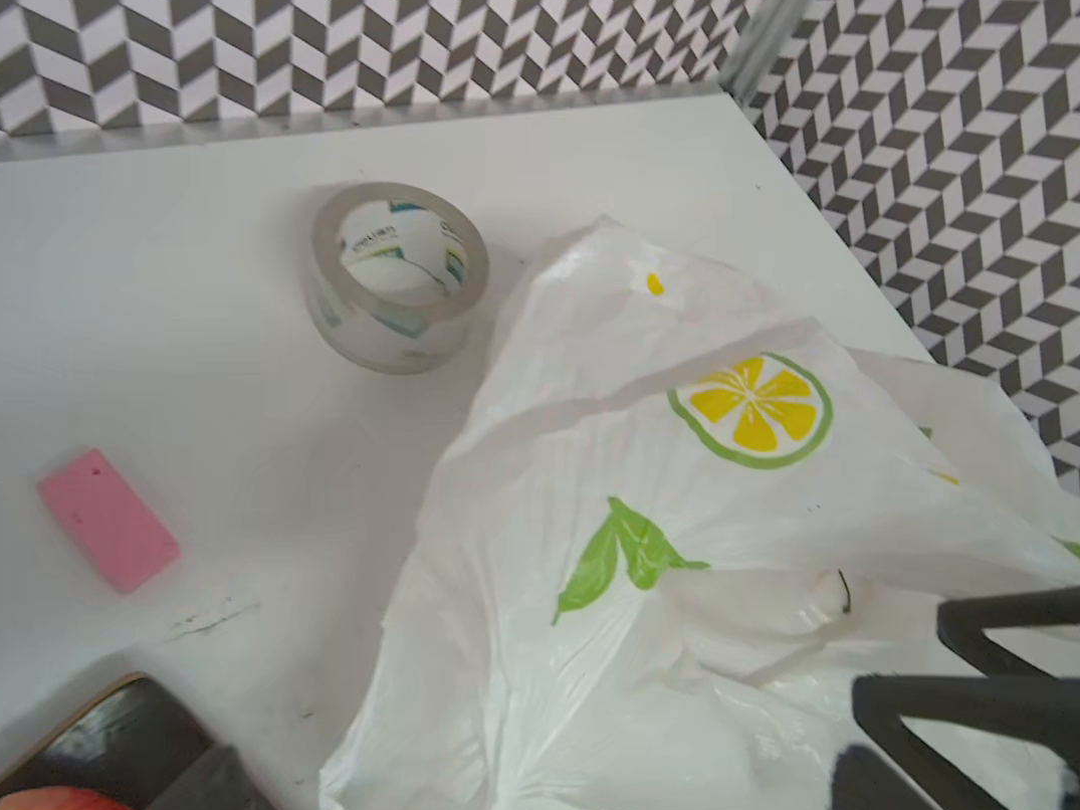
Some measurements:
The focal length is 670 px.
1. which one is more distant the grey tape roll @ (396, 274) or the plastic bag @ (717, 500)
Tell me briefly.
That's the grey tape roll.
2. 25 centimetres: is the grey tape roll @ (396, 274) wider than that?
Nope
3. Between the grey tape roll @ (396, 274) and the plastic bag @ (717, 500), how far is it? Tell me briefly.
My estimate is 26.5 centimetres.
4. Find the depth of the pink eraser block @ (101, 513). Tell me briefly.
Maybe 30.9 centimetres.
